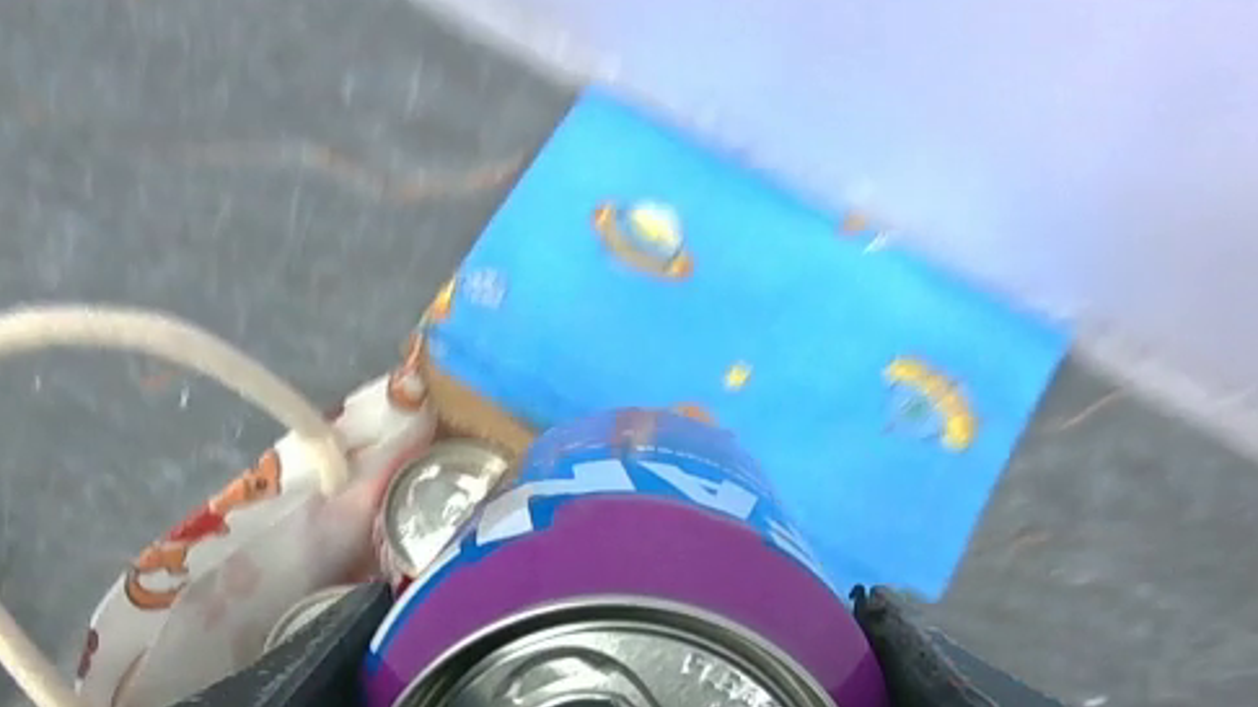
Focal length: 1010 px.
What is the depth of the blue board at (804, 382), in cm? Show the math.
True span ≈ 28.3 cm
Endpoints: (492, 218), (994, 482)
Span in pixels = √((994 - 492)² + (482 - 218)²) = 567 px
Distance = focal length · true span / span in pixels = 1010 · 28.3 / 567 = 50.4 cm
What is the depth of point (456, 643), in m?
0.10
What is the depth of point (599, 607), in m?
0.10
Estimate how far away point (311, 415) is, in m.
0.32
